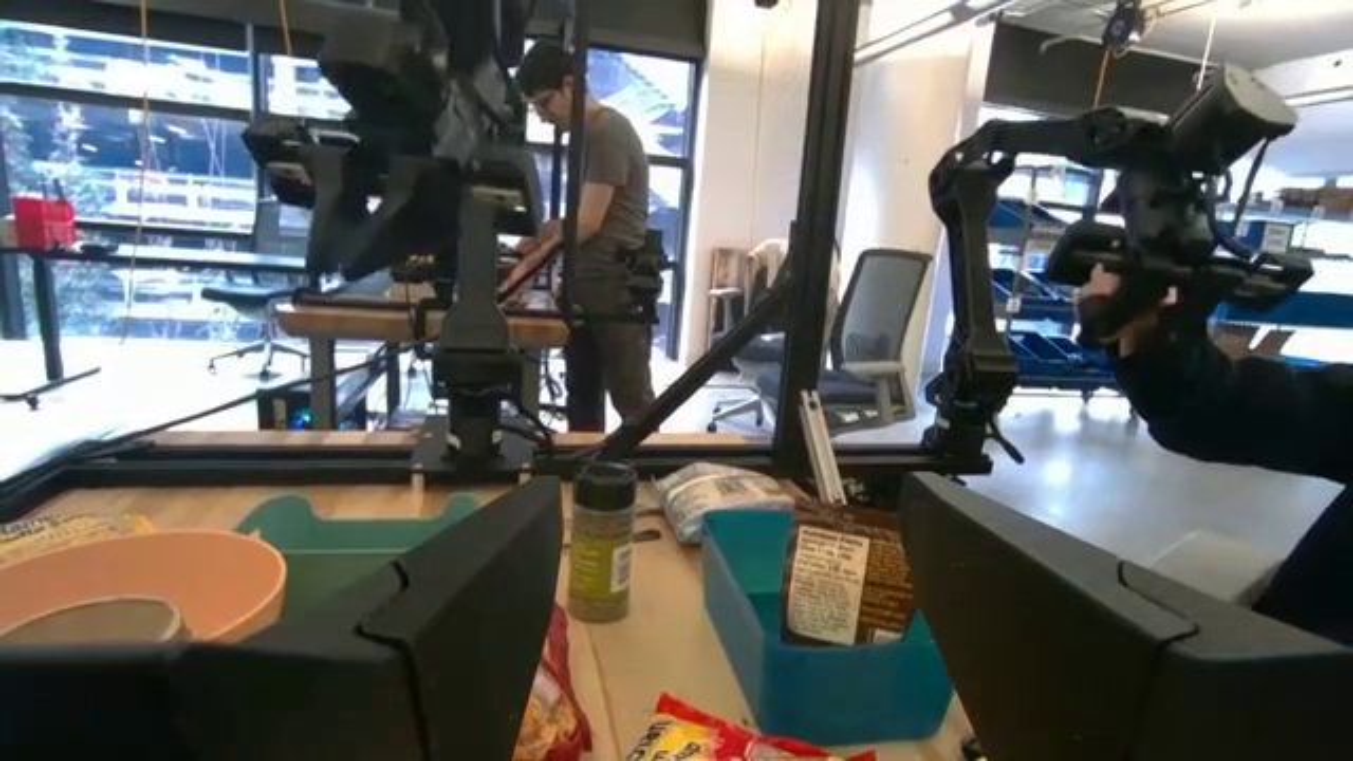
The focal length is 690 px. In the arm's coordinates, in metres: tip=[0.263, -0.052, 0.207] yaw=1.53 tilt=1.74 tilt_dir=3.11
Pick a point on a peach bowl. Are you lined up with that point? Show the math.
Peach bowl: at (214, 571)
Where the gripper would land if lowered vertically: below the image
Offset right in the image ≈ -0.276 m
Offset up in the image ≈ 0.269 m
Image right, in the arm's axes = (cos(yaw), sin(yaw)) = (cos(1.53), sin(1.53)) = (0.041, 0.999)
Image up, in the arm's axes = (-sin(yaw), cos(yaw)) = (-0.999, 0.041)
Move = offset right * image right + offset up * image up = -0.276 * (0.041, 0.999) + 0.269 * (-0.999, 0.041) = (-0.280, -0.265) m
New position = tip + move = (0.263, -0.052) + (-0.280, -0.265) = (-0.017, -0.317) m
Length of the move = sqrt((-0.280)^2 + (-0.265)^2) = 0.386 m
Lined up (within 0.02 m)? 0.386 >= 0.02, so no
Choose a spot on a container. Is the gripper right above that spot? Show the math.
Container: at (833, 696)
Where the gripper would land if lowered vertically: below the image
Offset right in the image ≈ 0.085 m
Offset up in the image ≈ 0.229 m
Image right, in the arm's axes = (cos(yaw), sin(yaw)) = (cos(1.53), sin(1.53)) = (0.041, 0.999)
Image up, in the arm's axes = (-sin(yaw), cos(yaw)) = (-0.999, 0.041)
Move = offset right * image right + offset up * image up = 0.085 * (0.041, 0.999) + 0.229 * (-0.999, 0.041) = (-0.225, 0.094) m
New position = tip + move = (0.263, -0.052) + (-0.225, 0.094) = (0.038, 0.042) m
Length of the move = sqrt((-0.225)^2 + 0.094^2) = 0.244 m
Lined up (within 0.02 m)? 0.244 >= 0.02, so no
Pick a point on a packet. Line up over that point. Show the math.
Packet: at (848, 599)
Where the gripper would land if lowered vertically: below the image
Offset right in the image ≈ 0.096 m
Offset up in the image ≈ 0.265 m
Image right, in the arm's axes = (cos(yaw), sin(yaw)) = (cos(1.53), sin(1.53)) = (0.041, 0.999)
Image up, in the arm's axes = (-sin(yaw), cos(yaw)) = (-0.999, 0.041)
Move = offset right * image right + offset up * image up = 0.096 * (0.041, 0.999) + 0.265 * (-0.999, 0.041) = (-0.261, 0.107) m
New position = tip + move = (0.263, -0.052) + (-0.261, 0.107) = (0.002, 0.055) m
Length of the move = sqrt((-0.261)^2 + 0.107^2) = 0.282 m
Already lined up (within 0.02 m)? 0.282 >= 0.02, so no
